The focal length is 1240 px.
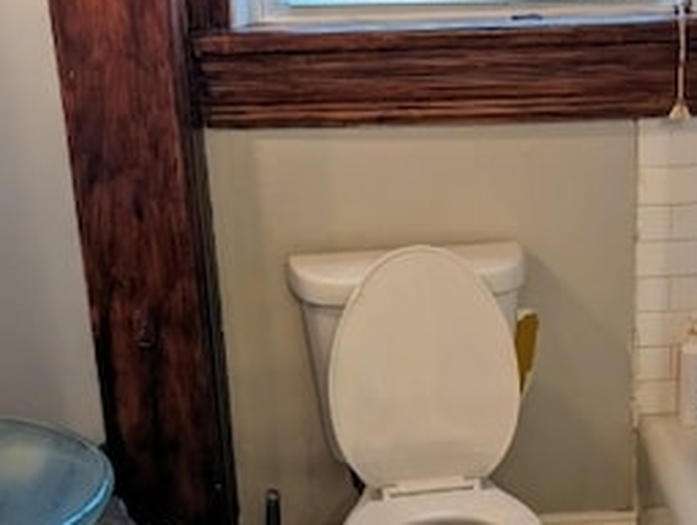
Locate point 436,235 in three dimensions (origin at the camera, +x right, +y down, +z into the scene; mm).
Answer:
(172, -52, 2391)

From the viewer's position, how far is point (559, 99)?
2285 millimetres

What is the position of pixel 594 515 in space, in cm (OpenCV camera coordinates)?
(53, 54, 259)

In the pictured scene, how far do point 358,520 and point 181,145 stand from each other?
2.37 ft

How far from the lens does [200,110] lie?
233 cm

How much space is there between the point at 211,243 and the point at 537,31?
732 mm

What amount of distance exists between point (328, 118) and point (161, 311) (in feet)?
1.53

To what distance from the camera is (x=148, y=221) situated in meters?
2.21

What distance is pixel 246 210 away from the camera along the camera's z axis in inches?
94.3

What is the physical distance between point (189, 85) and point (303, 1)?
282mm

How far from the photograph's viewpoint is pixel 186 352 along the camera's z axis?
2280mm

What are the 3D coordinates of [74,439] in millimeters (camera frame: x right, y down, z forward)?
(-311, 204, 1460)

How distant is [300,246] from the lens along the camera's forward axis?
7.89 feet

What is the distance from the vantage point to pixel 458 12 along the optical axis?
2355mm

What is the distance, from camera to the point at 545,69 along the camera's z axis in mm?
2265

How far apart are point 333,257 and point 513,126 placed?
1.37ft

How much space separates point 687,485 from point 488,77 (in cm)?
84

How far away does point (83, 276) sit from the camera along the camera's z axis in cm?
227
